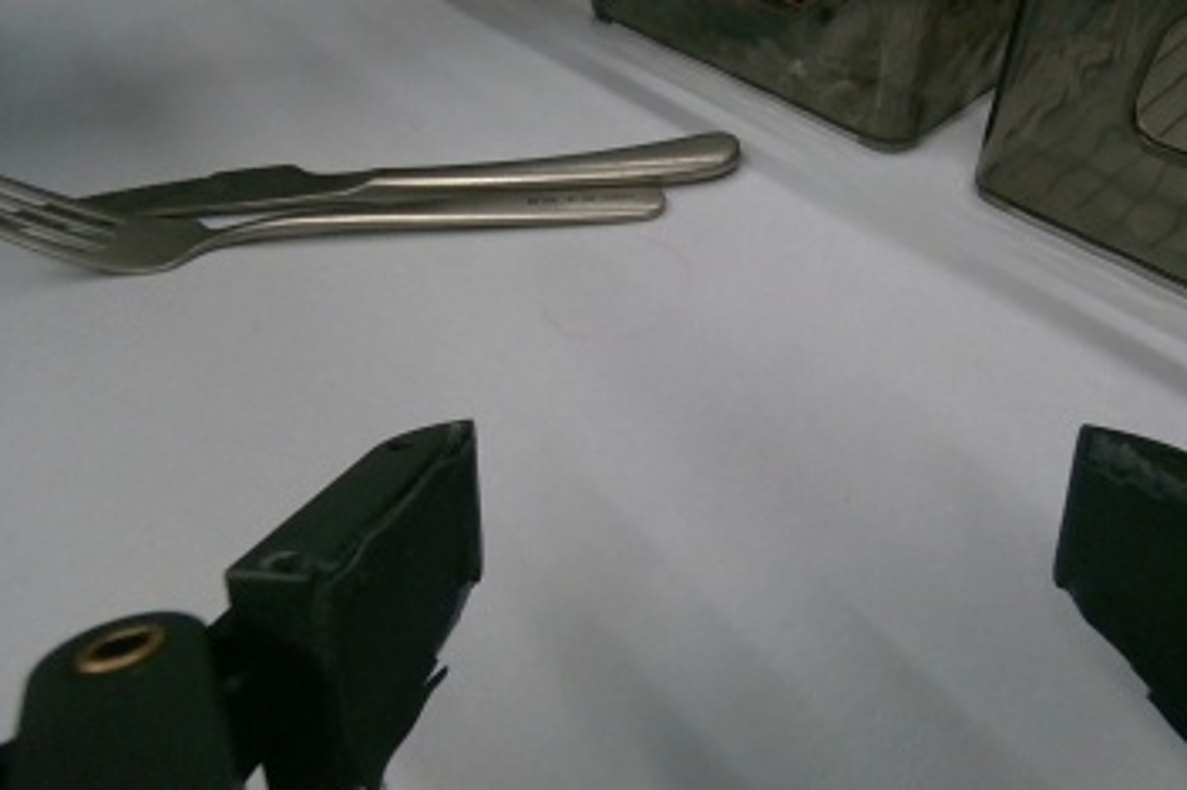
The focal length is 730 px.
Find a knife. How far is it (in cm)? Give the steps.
Position in the image: (697, 159)
Opposite edges: (92, 204), (736, 155)
Size in the image = √((736 − 92)² + (204 − 155)²) = 646 px
Physical size ≈ 19.6 cm
Depth = focal length × physical size / size in the image = 730 × 19.6 / 646 = 22.1 cm
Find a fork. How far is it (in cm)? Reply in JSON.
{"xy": [55, 226], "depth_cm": 21.1}
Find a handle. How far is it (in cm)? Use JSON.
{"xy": [600, 206], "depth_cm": 20.3}
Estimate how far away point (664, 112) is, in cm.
23.7
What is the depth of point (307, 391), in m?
0.171
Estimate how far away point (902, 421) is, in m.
0.154
